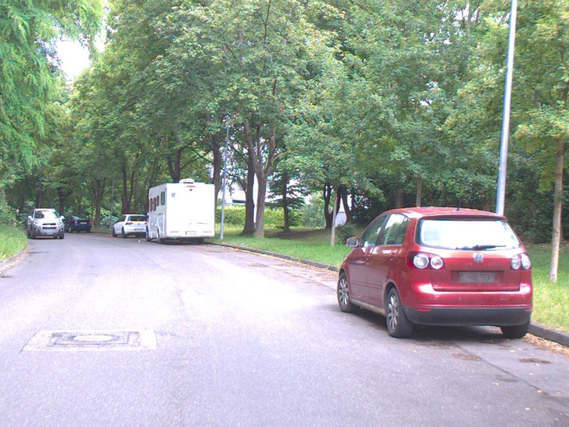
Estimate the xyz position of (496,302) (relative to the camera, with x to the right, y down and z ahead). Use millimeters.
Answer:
(2478, 993, 9561)

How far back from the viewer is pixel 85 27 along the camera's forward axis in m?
21.4

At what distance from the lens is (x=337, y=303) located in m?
13.8

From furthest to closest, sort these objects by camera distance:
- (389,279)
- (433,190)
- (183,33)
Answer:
(433,190) > (183,33) > (389,279)

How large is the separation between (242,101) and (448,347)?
83.9 ft

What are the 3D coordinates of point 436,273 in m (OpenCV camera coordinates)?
(1.79, 0.67, 9.64)

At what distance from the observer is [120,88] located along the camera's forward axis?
4394 centimetres

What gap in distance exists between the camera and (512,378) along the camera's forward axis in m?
7.61

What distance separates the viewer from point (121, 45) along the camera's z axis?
44.3m

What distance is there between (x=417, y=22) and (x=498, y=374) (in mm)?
15018

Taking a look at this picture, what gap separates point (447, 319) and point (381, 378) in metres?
2.44

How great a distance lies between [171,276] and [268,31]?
62.6 feet

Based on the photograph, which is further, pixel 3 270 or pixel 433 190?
pixel 433 190

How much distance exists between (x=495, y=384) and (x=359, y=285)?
185 inches

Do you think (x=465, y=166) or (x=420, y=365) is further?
(x=465, y=166)

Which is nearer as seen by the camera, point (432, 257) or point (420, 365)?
point (420, 365)

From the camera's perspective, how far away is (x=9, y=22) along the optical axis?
66.0 ft

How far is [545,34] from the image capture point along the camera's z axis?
43.9 ft

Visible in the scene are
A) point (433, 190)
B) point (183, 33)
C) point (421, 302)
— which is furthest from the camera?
point (433, 190)

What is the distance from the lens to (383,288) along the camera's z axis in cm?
1047

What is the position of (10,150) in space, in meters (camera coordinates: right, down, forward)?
(-10.16, -2.22, 30.17)

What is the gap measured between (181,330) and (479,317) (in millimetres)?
3556

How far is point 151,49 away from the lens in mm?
39510
